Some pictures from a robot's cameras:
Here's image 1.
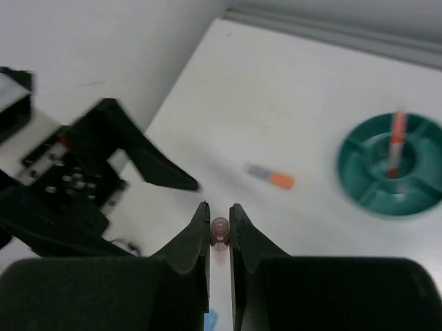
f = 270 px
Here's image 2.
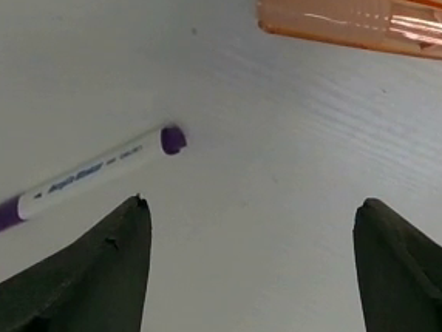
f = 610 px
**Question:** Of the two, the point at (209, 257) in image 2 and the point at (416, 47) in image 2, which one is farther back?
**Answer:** the point at (209, 257) in image 2

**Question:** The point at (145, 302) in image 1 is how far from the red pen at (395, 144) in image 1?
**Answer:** 0.391 meters

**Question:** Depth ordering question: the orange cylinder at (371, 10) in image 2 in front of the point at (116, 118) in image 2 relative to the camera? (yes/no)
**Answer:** yes

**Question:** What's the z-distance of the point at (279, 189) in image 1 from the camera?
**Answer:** 0.541 meters

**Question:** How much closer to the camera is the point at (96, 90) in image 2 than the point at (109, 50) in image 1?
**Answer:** 0.441 meters

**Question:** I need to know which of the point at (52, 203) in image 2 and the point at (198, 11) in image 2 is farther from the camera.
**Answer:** the point at (52, 203) in image 2

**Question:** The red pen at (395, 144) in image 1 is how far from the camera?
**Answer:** 0.348 meters

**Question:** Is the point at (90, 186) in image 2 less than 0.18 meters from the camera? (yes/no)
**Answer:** no

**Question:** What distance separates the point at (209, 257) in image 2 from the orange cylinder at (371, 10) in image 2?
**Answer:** 0.149 meters

